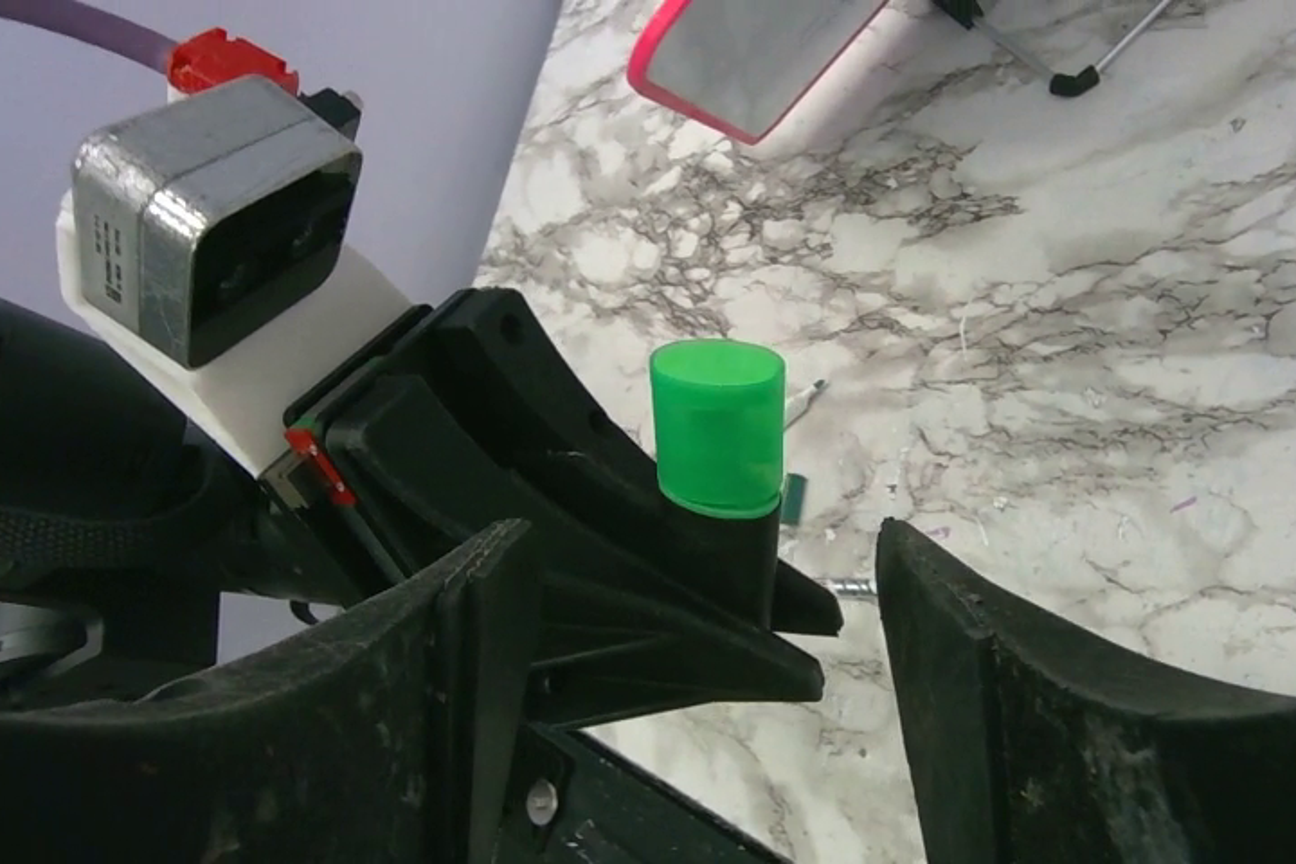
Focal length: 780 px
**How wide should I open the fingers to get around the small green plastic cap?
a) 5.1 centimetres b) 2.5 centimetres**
b)

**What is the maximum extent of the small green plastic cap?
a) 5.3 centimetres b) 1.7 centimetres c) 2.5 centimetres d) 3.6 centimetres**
d)

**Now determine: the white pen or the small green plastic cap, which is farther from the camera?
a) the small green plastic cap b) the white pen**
b)

